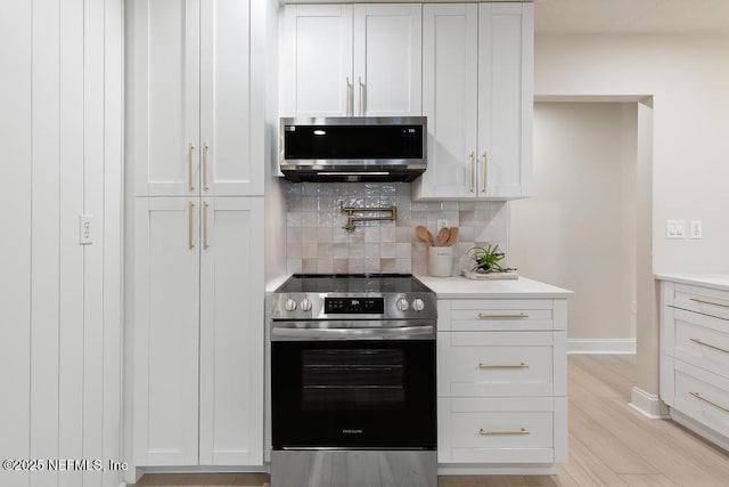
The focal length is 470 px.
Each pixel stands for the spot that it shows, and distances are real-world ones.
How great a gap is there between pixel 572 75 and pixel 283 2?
1819 millimetres

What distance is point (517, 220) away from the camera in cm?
432

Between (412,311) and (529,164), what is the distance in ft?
3.40

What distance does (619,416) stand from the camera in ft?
9.62

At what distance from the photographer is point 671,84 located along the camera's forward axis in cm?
293

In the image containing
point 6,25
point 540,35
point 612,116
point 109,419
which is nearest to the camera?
point 6,25

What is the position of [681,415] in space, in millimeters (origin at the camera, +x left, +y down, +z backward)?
(-1908, 1035, -2803)

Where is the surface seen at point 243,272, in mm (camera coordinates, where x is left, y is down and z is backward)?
(549, 129, -2109)

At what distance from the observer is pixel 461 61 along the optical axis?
95.0 inches

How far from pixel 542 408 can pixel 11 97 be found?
2.29m

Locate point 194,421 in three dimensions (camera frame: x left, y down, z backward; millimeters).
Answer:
(769, 802, -2104)

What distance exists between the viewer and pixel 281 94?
243cm

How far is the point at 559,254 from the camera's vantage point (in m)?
4.30

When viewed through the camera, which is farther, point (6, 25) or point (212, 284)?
point (212, 284)

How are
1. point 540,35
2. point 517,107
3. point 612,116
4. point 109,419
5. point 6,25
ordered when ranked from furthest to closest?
point 612,116, point 540,35, point 517,107, point 109,419, point 6,25

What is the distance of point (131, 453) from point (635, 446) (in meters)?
2.56

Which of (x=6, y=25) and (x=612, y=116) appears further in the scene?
(x=612, y=116)

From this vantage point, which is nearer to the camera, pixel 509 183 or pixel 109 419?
pixel 109 419

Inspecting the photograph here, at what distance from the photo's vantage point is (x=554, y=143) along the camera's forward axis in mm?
4301

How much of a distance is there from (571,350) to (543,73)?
2.64 meters

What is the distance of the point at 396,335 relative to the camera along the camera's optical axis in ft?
6.59

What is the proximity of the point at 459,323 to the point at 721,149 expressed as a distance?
2202mm

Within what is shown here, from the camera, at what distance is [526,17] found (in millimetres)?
2410
